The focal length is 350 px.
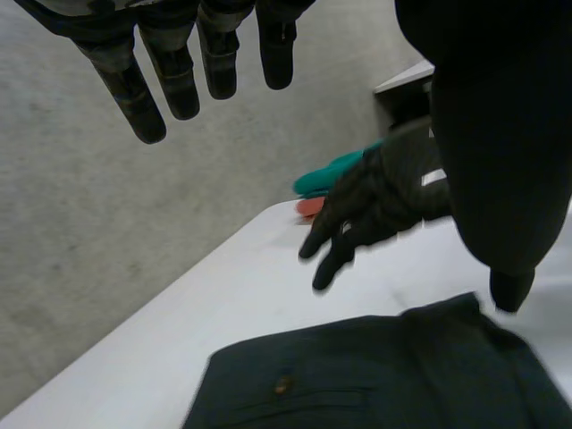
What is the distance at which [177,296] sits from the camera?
0.671m

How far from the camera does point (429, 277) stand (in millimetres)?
427

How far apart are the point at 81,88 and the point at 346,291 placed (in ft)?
1.959

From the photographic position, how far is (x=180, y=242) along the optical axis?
780 millimetres

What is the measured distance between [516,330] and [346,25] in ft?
5.081

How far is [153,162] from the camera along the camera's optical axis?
0.745 meters

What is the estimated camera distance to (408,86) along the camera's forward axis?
2.035 m

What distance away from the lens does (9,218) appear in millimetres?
541

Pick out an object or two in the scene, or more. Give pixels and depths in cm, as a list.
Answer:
- garment [384,380]: 28.8 cm

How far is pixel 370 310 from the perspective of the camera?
41.2 centimetres

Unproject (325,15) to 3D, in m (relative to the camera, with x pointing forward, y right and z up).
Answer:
(1.397, 0.155, 0.809)

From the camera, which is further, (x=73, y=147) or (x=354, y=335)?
(x=73, y=147)

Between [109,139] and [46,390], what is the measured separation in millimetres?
441

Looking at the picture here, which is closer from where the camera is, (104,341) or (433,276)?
(433,276)

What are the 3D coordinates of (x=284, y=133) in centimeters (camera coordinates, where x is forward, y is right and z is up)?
(111.5, -0.7, 26.6)

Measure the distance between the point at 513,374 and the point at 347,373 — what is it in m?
0.127

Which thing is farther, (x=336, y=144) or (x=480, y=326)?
(x=336, y=144)

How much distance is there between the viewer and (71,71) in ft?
2.076
